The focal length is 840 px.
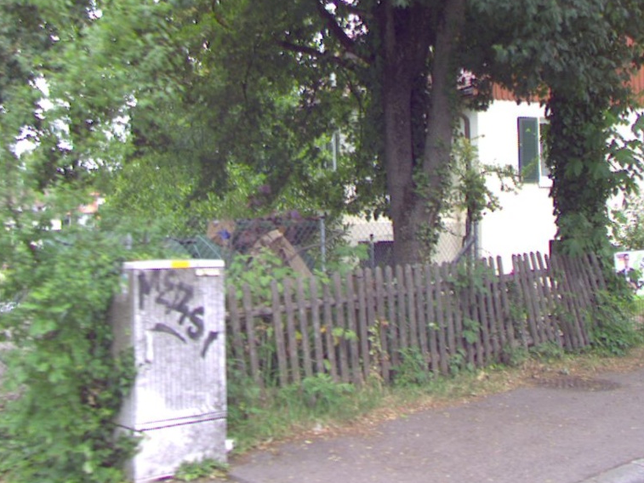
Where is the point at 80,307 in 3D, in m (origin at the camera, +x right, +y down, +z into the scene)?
(-1.21, 0.32, 4.12)

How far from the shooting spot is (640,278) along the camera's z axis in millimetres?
9216

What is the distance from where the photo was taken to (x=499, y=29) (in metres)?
7.89

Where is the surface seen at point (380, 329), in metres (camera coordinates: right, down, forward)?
(0.43, 0.64, 6.58)

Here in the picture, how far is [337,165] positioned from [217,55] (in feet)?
7.31

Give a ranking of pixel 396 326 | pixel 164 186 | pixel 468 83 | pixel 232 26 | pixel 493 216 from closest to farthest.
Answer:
pixel 396 326 → pixel 468 83 → pixel 232 26 → pixel 164 186 → pixel 493 216

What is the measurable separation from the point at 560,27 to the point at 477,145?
12556mm

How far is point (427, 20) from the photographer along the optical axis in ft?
26.1

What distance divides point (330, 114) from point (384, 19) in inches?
85.1

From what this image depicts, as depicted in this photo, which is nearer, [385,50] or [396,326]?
[396,326]

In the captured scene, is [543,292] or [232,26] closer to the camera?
[543,292]

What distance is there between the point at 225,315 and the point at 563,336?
12.5 ft

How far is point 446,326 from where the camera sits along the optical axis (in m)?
7.47

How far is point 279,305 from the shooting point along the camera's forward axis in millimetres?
5854

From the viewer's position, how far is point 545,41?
7.04m

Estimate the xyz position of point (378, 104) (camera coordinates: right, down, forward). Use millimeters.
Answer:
(533, -1310, 8420)

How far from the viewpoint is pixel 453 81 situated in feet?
25.6

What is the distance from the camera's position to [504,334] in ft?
25.1

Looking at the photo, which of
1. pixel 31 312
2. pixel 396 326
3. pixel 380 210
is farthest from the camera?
pixel 380 210

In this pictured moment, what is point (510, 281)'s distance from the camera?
7.68m

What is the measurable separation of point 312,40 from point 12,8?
15.5ft

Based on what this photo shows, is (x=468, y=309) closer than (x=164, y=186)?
Yes

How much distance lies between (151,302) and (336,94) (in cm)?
743
